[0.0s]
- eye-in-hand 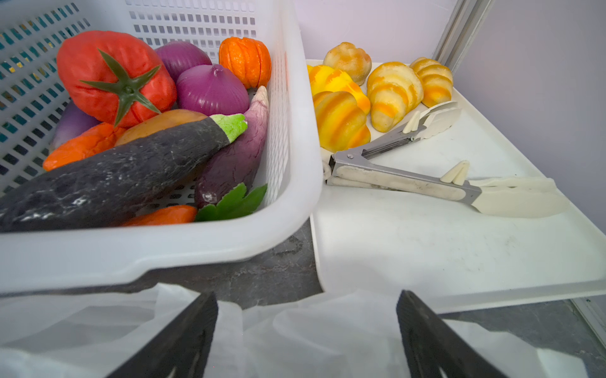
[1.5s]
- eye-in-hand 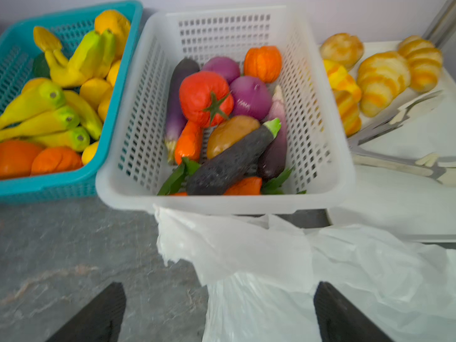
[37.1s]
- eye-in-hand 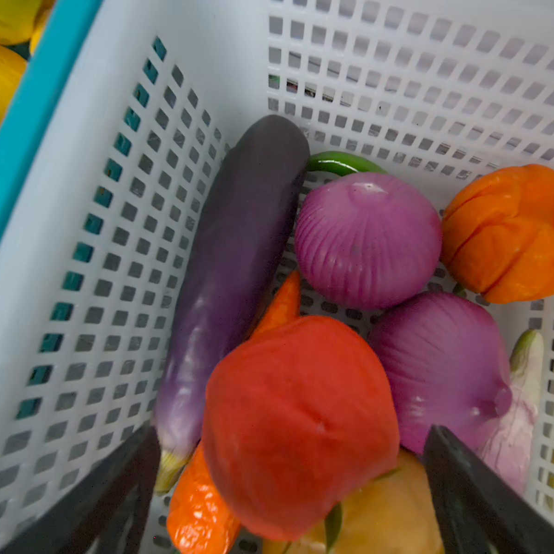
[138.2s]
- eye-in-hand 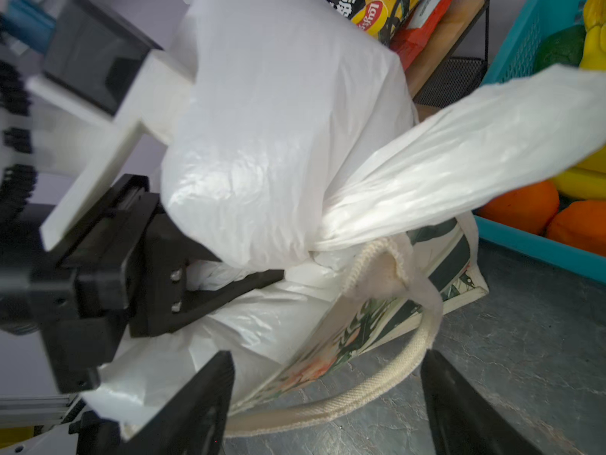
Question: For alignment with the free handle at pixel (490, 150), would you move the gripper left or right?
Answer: right

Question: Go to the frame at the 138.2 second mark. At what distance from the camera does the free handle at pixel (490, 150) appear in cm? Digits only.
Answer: 6.7

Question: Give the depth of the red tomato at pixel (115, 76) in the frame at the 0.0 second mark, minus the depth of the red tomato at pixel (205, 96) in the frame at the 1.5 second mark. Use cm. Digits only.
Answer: -11.4

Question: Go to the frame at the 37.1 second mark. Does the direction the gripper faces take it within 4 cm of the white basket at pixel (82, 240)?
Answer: no

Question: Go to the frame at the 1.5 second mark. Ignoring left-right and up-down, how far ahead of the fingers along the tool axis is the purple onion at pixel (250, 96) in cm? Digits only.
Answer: 27.6

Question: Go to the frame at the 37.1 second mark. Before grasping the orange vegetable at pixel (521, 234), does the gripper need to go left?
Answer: no

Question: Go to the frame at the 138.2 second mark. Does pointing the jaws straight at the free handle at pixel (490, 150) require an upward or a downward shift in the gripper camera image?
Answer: up

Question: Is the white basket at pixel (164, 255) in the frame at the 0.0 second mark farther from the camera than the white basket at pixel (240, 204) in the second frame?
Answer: no

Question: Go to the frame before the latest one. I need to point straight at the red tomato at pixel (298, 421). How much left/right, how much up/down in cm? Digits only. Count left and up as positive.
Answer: (-0.4, 0.2)

